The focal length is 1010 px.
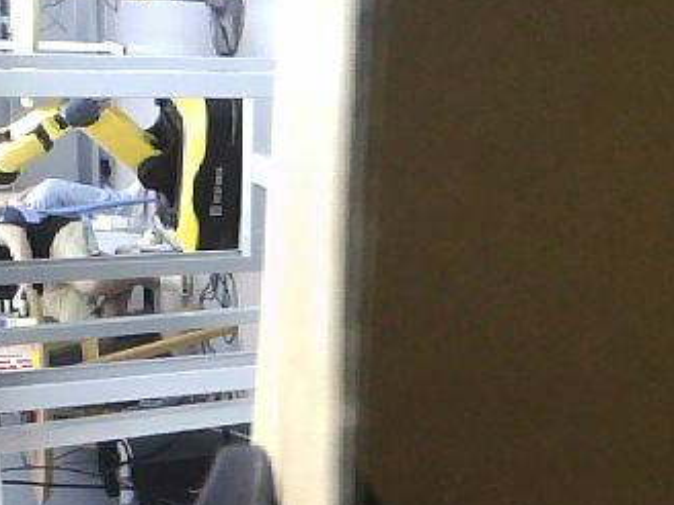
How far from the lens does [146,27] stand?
12.521ft

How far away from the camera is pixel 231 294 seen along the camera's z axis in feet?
9.29

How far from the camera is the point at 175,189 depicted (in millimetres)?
2778

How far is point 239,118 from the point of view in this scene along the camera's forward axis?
8.744ft

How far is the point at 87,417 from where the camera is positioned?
60.54 inches

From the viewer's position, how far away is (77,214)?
297.8 cm

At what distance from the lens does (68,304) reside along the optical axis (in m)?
2.60

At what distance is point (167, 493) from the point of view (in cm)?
198.5

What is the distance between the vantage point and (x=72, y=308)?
8.566 ft

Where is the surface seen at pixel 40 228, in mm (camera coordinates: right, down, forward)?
(-876, -70, 2954)
